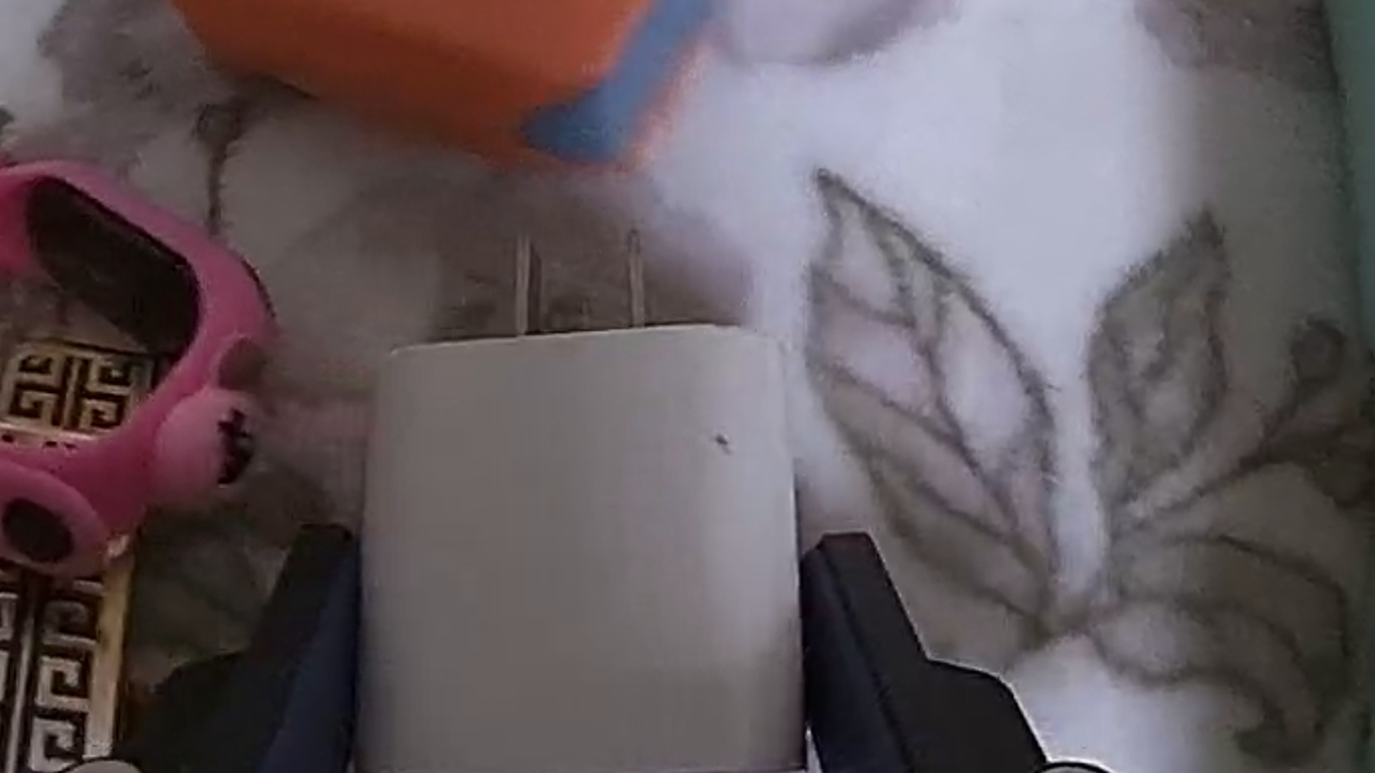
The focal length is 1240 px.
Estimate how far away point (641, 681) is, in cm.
10.3
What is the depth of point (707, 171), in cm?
15.0
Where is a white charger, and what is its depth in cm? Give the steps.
Location: (575, 527)
Opposite edges: (364, 512), (793, 512)
Apparent span = 793 - 364 = 429 px
True span ≈ 4.0 cm
Distance = focal length · true span / apparent span = 1240 · 4.0 / 429 = 11.6 cm
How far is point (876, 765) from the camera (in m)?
0.088
